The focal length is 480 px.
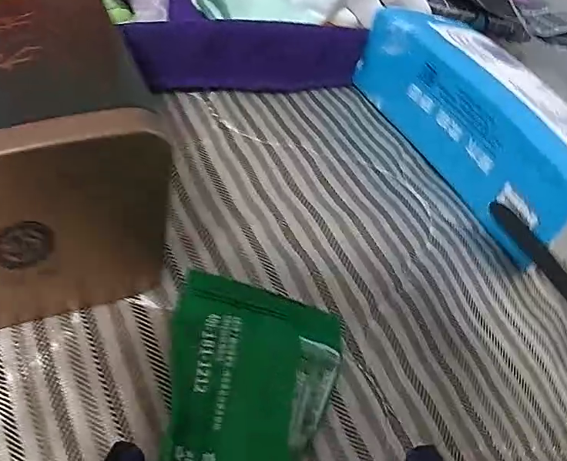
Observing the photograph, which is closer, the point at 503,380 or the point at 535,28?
the point at 503,380

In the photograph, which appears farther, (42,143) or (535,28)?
(535,28)

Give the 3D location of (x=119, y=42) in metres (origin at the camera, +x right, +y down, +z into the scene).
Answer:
(-0.051, -0.062, 0.137)

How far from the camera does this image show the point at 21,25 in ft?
0.43

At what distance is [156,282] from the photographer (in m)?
0.15

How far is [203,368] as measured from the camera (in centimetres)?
12.8

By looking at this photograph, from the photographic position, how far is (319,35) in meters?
0.25

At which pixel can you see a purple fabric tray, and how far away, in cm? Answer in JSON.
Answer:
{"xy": [268, 58], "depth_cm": 24.0}

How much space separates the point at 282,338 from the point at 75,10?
137 mm

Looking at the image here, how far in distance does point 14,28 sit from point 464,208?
21.1 centimetres

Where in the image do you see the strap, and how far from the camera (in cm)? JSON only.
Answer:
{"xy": [538, 250], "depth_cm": 16.0}

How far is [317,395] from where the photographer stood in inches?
5.29

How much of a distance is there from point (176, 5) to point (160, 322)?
253mm

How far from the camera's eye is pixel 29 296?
12.1cm

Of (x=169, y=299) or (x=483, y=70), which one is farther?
(x=483, y=70)

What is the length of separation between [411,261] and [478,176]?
6.2 centimetres

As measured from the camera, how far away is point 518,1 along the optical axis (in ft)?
1.59

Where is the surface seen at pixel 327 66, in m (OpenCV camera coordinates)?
(0.025, -0.095, 0.262)

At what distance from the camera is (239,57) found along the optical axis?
0.762 ft
